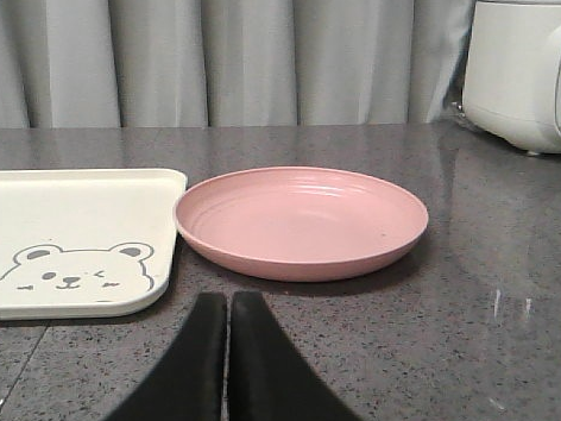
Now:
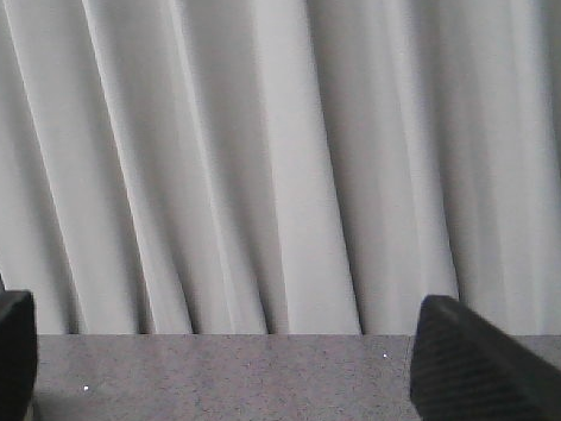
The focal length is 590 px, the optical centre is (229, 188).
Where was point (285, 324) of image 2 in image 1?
[49, 123]
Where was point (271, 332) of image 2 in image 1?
[33, 127]
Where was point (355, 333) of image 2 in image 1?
[117, 126]
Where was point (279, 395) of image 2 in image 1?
[35, 155]
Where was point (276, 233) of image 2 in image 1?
[44, 23]
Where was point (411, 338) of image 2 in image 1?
[164, 128]
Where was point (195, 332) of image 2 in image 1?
out of view
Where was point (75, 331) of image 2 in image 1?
out of view
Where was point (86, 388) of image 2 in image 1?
out of view
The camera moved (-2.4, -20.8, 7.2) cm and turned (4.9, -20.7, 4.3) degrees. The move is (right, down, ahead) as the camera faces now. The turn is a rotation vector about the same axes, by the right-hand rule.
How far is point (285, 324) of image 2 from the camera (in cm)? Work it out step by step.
Match in image 1: (49, 123)
Lens distortion: small
With the camera's turn undone = (49, 123) rotated by (-4.9, 20.7, -4.3) degrees = (266, 181)
Parallax in y = 181 − 324 = -143 px
Pixels from centre = 181 − 188 = -7 px
Depth = (focal length × move down − pixels from centre × move ahead) ÷ parallax = (590 × (-20.8) − (-7) × 7.2) ÷ (-143) = (-12272 − (-50.4)) ÷ (-143) = -12221.6 ÷ (-143) = 85.5 cm
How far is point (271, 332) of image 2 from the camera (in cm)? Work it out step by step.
Match in image 1: (33, 127)
Lens distortion: small
With the camera's turn undone = (33, 127) rotated by (-4.9, 20.7, -4.3) degrees = (251, 186)
Parallax in y = 186 − 332 = -146 px
Pixels from centre = 186 − 188 = -2 px
Depth = (focal length × move down − pixels from centre × move ahead) ÷ parallax = (590 × (-20.8) − (-2) × 7.2) ÷ (-146) = (-12272 − (-14.4)) ÷ (-146) = -12257.6 ÷ (-146) = 84.0 cm
